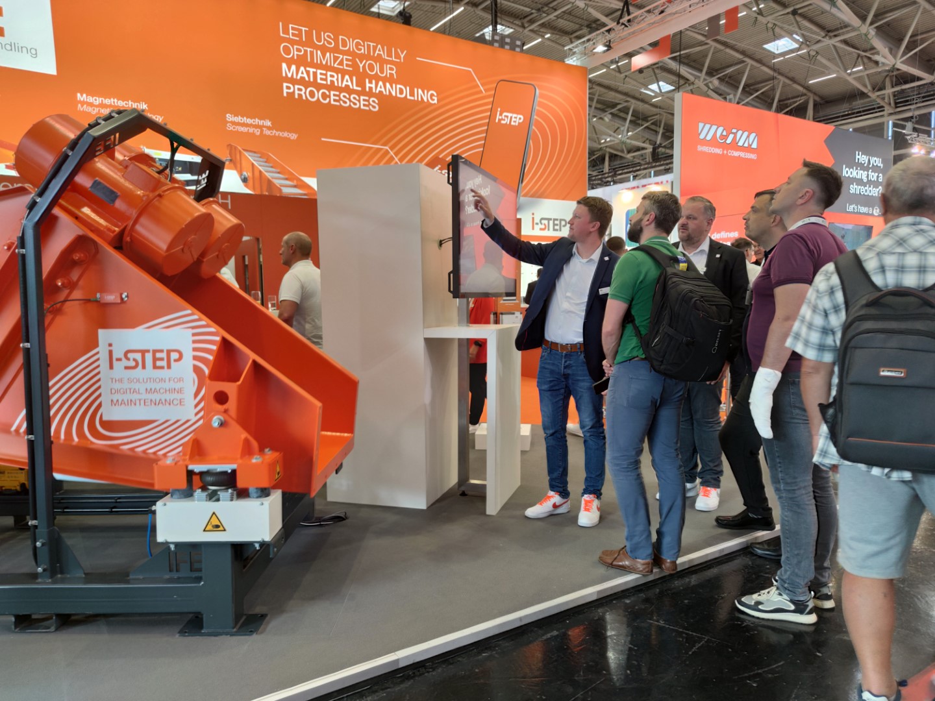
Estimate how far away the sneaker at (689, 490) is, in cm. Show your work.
Edge pixels: (655, 495), (699, 488)
Physical size parallel to the image plane ≈ 28.9 cm
Apparent size = √((699 − 655)² + (495 − 488)²) = 45 px
Focal length ≈ 650 px
Distance = focal length × physical size ÷ apparent size = 650 × 28.9 ÷ 45 = 417.4 cm
